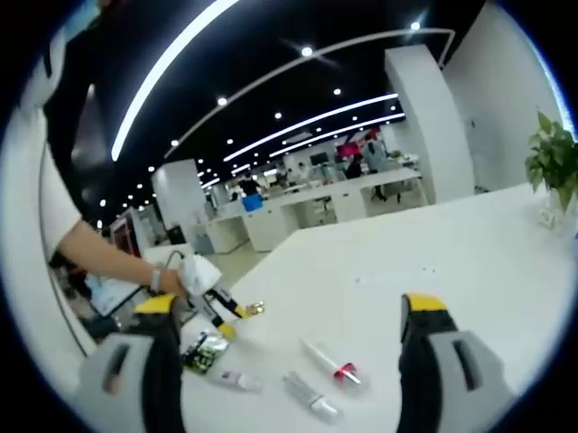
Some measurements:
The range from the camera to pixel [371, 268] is 536 mm.
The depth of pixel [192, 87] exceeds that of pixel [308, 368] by 1800 mm.
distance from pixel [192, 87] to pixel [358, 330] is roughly 3175 mm
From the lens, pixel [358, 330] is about 325 mm away.
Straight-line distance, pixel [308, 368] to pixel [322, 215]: 3913 mm.
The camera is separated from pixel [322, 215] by 4110 mm.
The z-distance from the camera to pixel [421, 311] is 72 mm.
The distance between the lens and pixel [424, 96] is 1596 mm.
